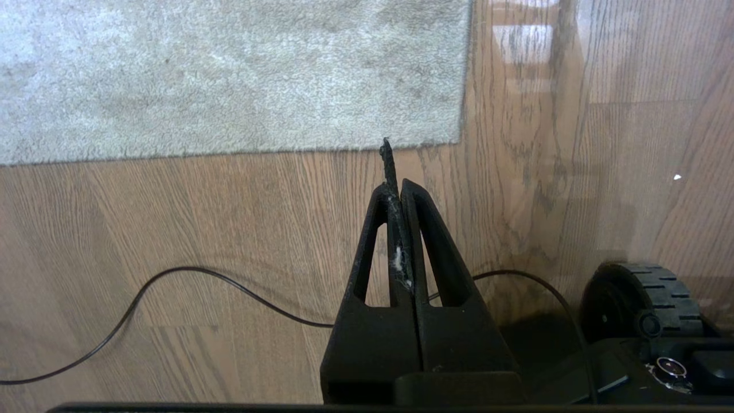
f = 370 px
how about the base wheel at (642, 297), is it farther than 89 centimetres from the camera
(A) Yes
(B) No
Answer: B
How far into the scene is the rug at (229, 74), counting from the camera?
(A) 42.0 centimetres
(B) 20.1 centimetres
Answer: A
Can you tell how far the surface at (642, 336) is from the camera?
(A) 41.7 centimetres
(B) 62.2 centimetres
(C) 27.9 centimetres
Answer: A
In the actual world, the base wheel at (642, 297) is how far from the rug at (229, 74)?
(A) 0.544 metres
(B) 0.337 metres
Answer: A
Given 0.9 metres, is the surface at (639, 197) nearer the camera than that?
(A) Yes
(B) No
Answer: A
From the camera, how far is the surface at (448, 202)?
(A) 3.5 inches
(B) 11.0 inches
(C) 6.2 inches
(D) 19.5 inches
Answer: D
